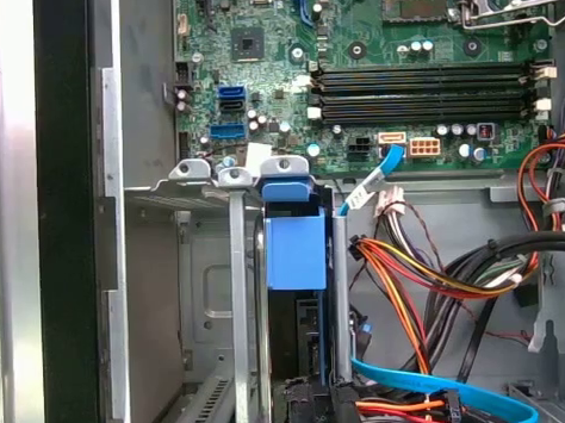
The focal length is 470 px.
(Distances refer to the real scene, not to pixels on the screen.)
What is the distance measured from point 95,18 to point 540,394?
0.33m

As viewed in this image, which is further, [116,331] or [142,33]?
[142,33]

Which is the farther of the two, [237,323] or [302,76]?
[302,76]

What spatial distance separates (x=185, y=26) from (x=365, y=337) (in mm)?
232

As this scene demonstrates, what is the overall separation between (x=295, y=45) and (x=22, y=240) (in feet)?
0.77

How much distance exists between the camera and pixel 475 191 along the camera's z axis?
1.027ft

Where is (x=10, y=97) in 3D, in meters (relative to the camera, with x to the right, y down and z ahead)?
(-0.194, -0.082, 0.341)

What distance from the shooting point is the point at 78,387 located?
0.505 ft

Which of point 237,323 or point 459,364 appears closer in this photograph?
point 237,323

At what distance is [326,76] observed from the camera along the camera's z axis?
0.30 m

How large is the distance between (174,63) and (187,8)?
0.127 ft

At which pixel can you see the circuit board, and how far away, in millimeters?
(387, 60), 309 millimeters

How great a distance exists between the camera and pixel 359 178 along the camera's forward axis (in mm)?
313

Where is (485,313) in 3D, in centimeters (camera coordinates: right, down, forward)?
(13.7, 6.9, 31.0)

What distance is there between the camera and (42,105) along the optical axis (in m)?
0.16

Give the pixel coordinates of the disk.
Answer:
(296, 252)

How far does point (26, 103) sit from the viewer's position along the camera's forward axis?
1.117 ft

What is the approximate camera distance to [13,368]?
333 mm

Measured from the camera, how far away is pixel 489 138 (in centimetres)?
29.8
